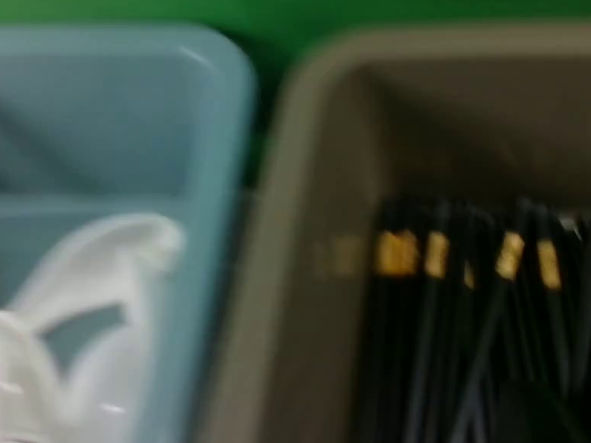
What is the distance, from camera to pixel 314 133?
251 millimetres

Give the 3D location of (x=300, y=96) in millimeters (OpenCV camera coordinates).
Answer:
(2, -45, 254)

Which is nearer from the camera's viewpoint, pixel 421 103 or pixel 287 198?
pixel 287 198

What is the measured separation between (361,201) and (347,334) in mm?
57

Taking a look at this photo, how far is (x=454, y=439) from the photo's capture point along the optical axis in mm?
245

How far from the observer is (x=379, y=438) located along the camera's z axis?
25.6 cm

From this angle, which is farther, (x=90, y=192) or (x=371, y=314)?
(x=90, y=192)

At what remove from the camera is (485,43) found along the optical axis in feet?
0.814

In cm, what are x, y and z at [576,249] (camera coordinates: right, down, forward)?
(11.4, 1.1, 27.8)

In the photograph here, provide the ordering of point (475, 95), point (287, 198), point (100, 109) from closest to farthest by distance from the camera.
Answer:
1. point (287, 198)
2. point (475, 95)
3. point (100, 109)

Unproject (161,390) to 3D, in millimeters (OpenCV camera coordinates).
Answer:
(-39, 50, 205)

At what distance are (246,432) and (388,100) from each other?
0.143 metres

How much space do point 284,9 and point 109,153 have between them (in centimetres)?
11.5

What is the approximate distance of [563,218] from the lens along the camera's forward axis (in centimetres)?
29.2

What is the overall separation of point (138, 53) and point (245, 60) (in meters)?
0.046

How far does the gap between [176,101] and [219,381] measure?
0.140 m

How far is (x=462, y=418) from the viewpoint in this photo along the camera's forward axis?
0.813ft

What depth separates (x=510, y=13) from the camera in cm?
25.6

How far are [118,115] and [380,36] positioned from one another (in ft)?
0.414

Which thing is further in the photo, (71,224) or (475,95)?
(71,224)

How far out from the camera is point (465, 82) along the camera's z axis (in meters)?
0.262

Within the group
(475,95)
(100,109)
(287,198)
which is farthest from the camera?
(100,109)

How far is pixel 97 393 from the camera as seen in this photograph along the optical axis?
9.96 inches
